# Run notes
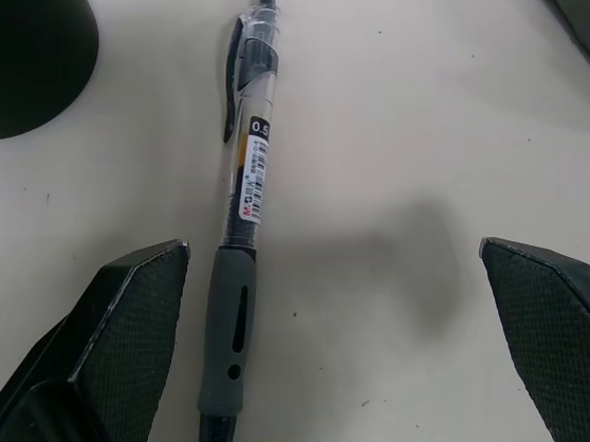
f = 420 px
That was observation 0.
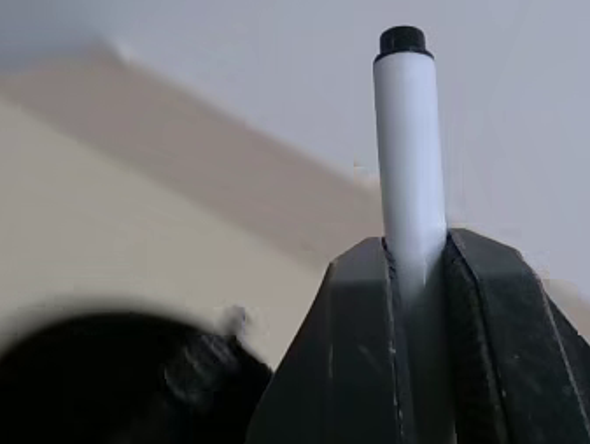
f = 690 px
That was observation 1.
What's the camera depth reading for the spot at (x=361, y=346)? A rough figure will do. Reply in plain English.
7 cm or so.

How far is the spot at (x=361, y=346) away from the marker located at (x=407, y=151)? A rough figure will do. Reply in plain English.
Estimated: 3 cm.

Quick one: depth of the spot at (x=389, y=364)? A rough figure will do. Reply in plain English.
That's 7 cm.

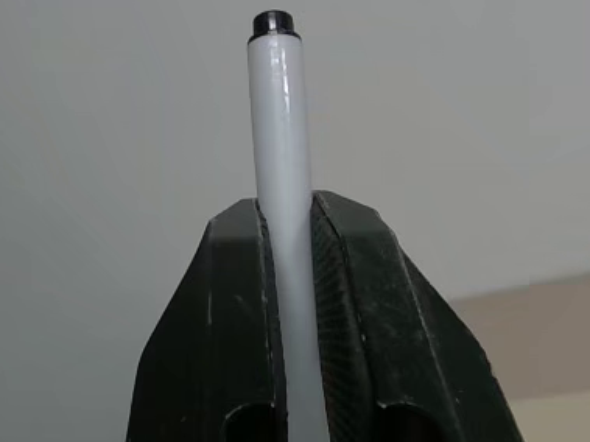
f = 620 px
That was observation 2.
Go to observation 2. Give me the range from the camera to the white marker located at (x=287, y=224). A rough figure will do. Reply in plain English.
The depth is 9 cm.

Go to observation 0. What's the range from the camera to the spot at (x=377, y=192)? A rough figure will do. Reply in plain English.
Roughly 12 cm from the viewpoint.

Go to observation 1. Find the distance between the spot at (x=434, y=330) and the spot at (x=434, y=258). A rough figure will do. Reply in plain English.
About 1 cm, straight-line.

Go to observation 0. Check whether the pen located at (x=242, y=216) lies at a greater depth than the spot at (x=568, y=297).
Yes

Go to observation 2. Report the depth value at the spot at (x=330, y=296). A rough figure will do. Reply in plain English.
8 cm or so.

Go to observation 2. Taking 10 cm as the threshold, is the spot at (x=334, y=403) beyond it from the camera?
No

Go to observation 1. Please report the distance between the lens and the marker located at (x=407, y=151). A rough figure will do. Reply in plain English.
Somewhere near 9 cm.

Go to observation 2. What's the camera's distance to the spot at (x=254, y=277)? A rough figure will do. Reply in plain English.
That's 7 cm.

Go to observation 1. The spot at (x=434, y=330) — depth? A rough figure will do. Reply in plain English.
Its depth is about 9 cm.

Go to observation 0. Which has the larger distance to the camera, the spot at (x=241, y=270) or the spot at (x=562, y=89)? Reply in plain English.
I'd go with the spot at (x=562, y=89).

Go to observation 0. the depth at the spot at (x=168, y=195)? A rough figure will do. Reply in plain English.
I'd estimate 11 cm.

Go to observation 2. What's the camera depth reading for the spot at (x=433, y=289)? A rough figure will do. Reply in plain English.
7 cm.

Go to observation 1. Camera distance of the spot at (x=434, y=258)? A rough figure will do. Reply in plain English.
Depth: 9 cm.

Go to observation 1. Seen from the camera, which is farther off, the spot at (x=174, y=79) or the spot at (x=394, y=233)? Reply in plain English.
The spot at (x=174, y=79), by depth.

